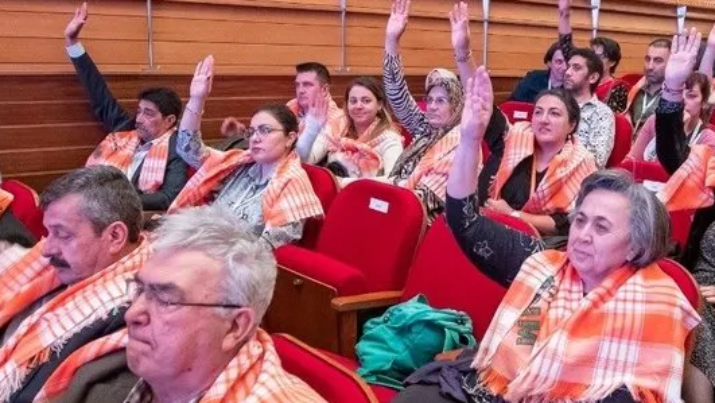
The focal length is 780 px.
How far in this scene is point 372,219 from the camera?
7.30 ft

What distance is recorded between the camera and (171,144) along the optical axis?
3206 mm

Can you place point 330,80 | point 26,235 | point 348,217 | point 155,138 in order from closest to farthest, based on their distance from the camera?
point 26,235 → point 348,217 → point 155,138 → point 330,80

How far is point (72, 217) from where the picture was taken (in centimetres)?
154

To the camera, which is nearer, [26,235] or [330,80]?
[26,235]

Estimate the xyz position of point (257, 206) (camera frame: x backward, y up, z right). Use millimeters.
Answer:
(-2656, -24, -313)

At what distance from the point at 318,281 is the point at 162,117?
146 cm

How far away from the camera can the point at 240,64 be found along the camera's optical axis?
373 centimetres

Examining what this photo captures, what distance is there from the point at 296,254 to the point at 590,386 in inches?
43.7

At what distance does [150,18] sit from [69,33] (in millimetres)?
353

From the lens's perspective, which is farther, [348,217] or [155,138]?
[155,138]

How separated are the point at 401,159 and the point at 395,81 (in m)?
0.48

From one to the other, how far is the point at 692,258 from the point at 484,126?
80cm

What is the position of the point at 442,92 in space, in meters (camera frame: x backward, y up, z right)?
(-3.05, 0.42, 0.34)

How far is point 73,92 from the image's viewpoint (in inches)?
133

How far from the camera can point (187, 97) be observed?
359cm

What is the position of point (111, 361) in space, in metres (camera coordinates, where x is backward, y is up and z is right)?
(-1.21, -0.24, -0.36)

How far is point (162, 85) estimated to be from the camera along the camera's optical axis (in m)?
3.53

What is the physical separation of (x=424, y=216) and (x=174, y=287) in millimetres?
1180

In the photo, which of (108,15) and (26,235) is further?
(108,15)

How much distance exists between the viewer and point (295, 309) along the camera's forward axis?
2155 mm

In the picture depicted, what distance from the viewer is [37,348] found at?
1.43m

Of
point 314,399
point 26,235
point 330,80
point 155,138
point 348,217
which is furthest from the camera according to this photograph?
point 330,80
